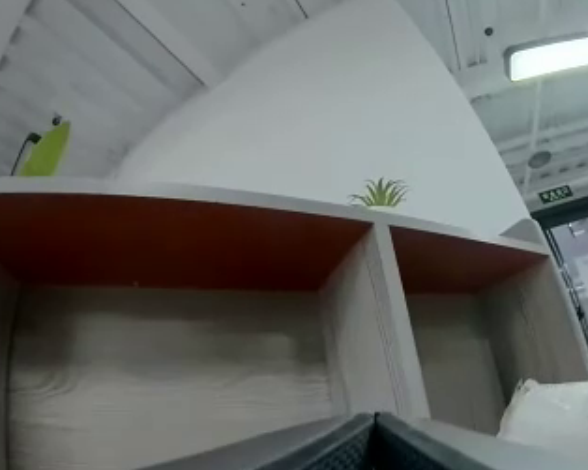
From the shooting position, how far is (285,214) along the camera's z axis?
7.07 inches

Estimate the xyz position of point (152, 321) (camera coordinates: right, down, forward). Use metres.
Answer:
(-0.127, 0.072, 0.239)

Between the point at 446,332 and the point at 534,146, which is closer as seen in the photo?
the point at 446,332

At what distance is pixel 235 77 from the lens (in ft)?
4.675

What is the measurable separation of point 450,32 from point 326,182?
1.437 m

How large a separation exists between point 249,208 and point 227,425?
0.580 feet

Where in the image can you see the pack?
(553, 411)

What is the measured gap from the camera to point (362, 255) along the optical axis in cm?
20.0

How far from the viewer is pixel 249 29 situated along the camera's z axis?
1402mm

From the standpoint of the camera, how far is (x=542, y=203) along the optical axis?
73.08 inches

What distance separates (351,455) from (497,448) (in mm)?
49

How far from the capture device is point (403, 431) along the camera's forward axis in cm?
7.7

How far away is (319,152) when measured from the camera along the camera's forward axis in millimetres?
778

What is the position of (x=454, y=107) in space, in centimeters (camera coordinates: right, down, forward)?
(36.8, -32.3, 59.0)

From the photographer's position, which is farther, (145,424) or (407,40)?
(407,40)

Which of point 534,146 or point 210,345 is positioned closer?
point 210,345

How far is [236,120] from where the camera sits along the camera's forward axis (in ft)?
3.798

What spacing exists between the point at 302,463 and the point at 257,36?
5.905ft
